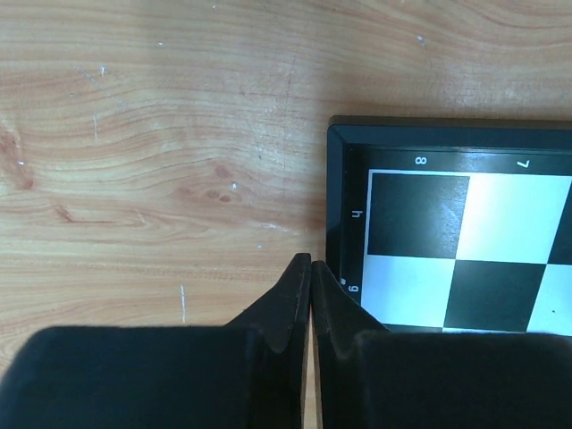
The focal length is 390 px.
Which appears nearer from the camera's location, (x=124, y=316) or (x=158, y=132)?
(x=158, y=132)

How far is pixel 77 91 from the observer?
0.496 ft

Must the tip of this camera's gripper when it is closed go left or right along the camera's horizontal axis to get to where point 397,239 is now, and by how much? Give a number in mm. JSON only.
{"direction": "right", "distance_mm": 31}

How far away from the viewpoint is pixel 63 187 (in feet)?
0.561

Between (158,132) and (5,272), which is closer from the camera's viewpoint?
(158,132)

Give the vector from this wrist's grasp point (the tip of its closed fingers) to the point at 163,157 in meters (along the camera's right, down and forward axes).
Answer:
(-0.058, -0.042, 0.008)

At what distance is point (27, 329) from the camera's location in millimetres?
216

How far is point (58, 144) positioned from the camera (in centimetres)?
16.2

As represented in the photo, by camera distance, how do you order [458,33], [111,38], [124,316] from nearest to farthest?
[458,33], [111,38], [124,316]

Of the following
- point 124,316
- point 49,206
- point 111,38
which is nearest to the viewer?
point 111,38

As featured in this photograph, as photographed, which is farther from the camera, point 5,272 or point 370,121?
point 5,272

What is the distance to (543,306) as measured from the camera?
0.139 m

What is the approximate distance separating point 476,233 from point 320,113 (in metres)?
0.071

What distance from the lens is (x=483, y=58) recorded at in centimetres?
12.0

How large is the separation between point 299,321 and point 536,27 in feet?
0.376

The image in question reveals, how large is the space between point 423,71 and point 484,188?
4.5cm

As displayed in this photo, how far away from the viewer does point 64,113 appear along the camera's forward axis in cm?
15.6

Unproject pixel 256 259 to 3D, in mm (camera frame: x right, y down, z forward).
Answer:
(-13, 20, 170)

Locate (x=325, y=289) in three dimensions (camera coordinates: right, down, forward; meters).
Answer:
(0.011, 0.021, 0.106)

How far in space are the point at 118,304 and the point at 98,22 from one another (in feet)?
0.415

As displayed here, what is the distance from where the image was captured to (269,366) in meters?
0.042

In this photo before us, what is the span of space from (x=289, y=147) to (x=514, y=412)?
0.125 metres

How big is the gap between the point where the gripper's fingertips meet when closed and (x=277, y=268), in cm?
2.5

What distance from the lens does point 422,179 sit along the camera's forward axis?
0.132m

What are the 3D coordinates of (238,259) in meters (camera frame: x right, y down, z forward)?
(-0.021, 0.020, 0.172)

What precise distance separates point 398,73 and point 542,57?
45mm

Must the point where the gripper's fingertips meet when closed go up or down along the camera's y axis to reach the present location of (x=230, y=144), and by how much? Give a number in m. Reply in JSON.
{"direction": "up", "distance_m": 0.047}
